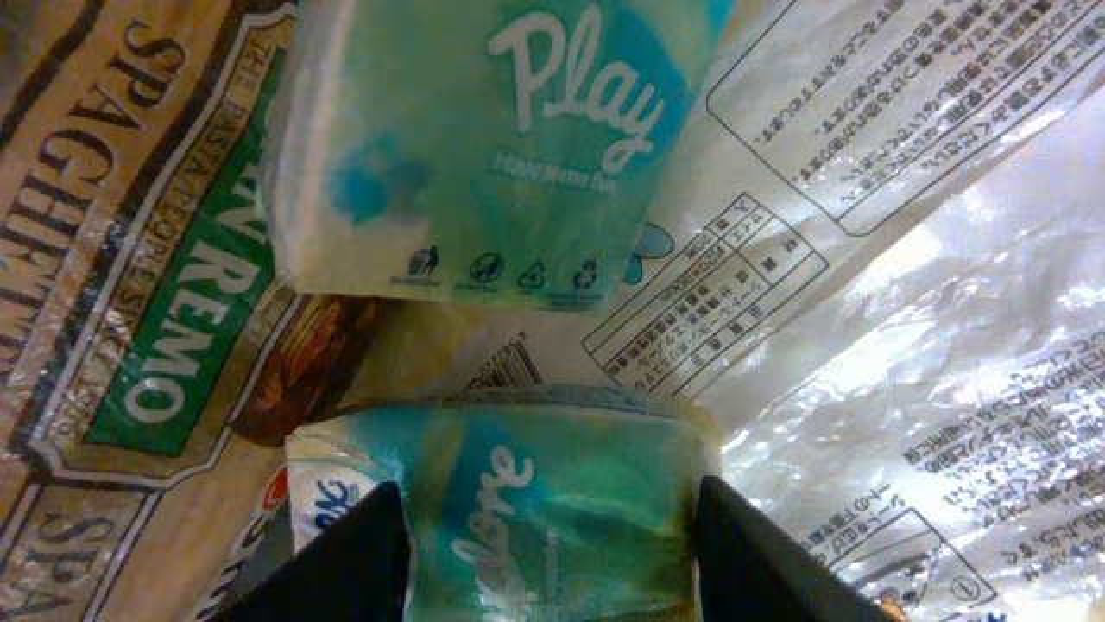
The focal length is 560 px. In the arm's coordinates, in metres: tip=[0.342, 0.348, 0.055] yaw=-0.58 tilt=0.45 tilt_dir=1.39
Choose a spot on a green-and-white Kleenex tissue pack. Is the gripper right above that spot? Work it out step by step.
Green-and-white Kleenex tissue pack: at (549, 508)
Going straight down, the gripper lands at: (550, 510)
Gap right in the image: about 0.002 m
Gap up in the image: about 0.006 m
Image right, in the arm's axes = (cos(yaw), sin(yaw)) = (cos(-0.58), sin(-0.58)) = (0.836, -0.548)
Image up, in the arm's axes = (-sin(yaw), cos(yaw)) = (0.548, 0.836)
Move = gap right * image right + gap up * image up = 0.002 * (0.836, -0.548) + 0.006 * (0.548, 0.836) = (0.005, 0.004) m
Target = tip + move = (0.342, 0.348) + (0.005, 0.004) = (0.347, 0.352) m
Length of the move = sqrt(0.005^2 + 0.004^2) = 0.006 m
Lined up (within 0.02 m)? 0.006 < 0.02, so yes
